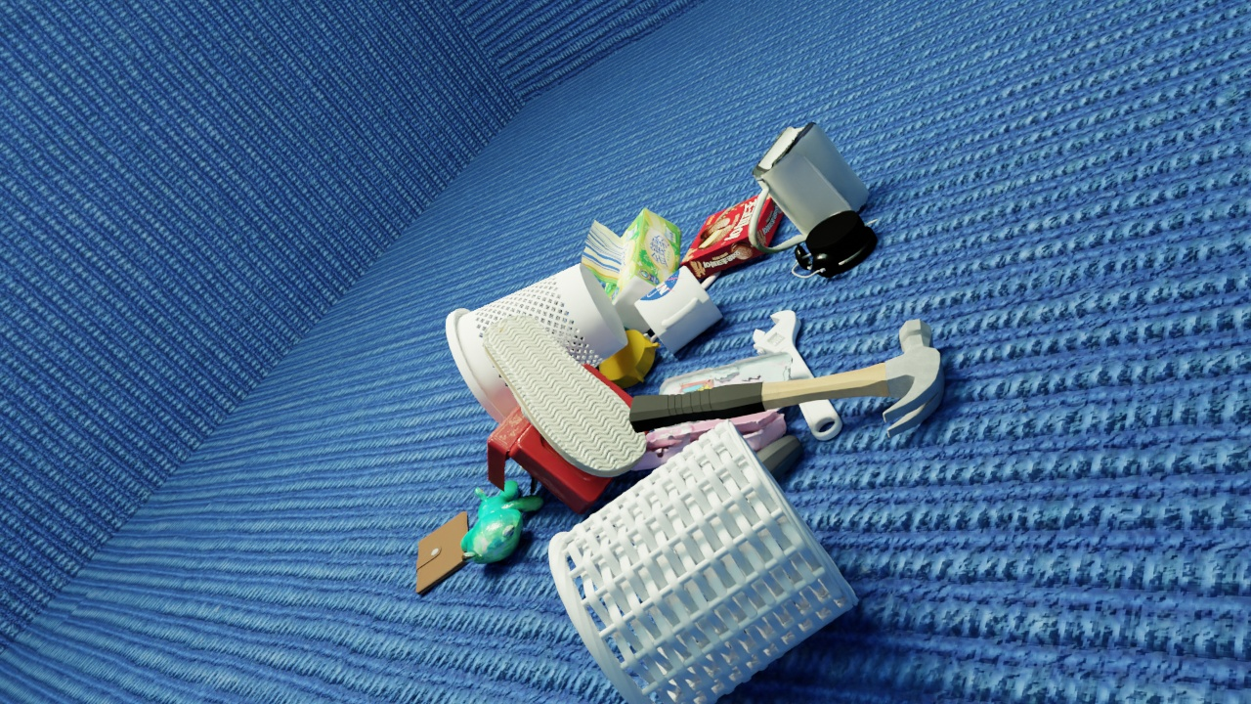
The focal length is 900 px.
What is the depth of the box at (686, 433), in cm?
105.0
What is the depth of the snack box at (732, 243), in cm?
141.2
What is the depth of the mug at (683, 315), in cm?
126.2
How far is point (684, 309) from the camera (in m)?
1.36
